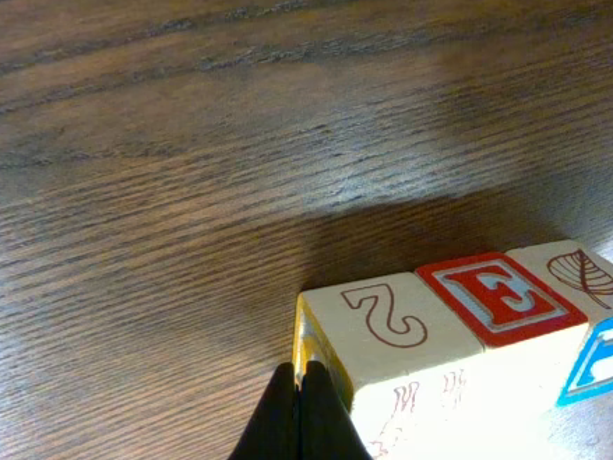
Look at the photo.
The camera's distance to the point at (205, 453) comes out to 124 millimetres.
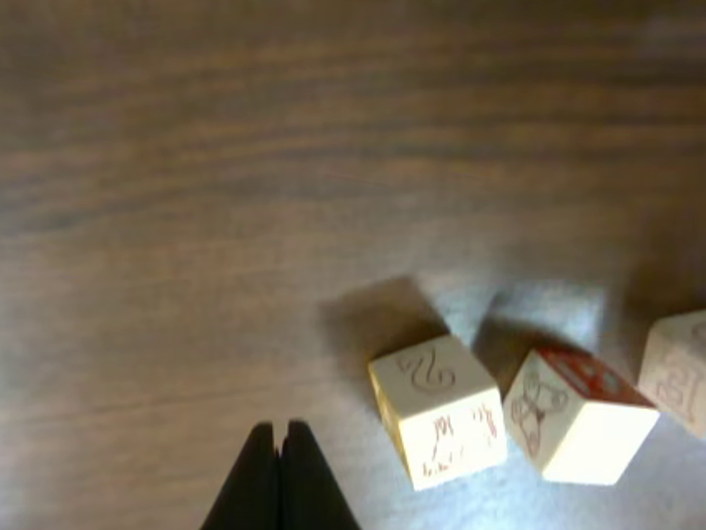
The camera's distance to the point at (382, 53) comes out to 141 millimetres.
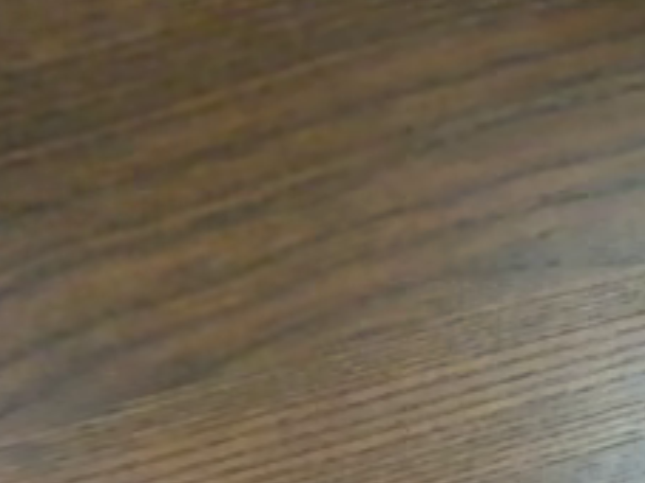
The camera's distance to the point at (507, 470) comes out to 154 millimetres.
